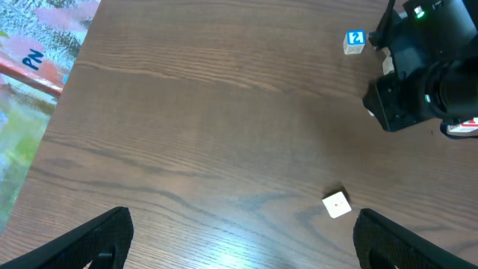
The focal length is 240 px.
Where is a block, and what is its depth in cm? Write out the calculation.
Position in the image: (355, 36)
Opposite edges: (354, 31), (354, 53)
Apparent size = 53 - 31 = 22 px
True size ≈ 3.9 cm
Depth = focal length · true size / apparent size = 240 · 3.9 / 22 = 42.5 cm
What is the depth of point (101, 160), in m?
0.50
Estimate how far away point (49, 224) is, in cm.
48.9
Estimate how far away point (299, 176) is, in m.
0.42
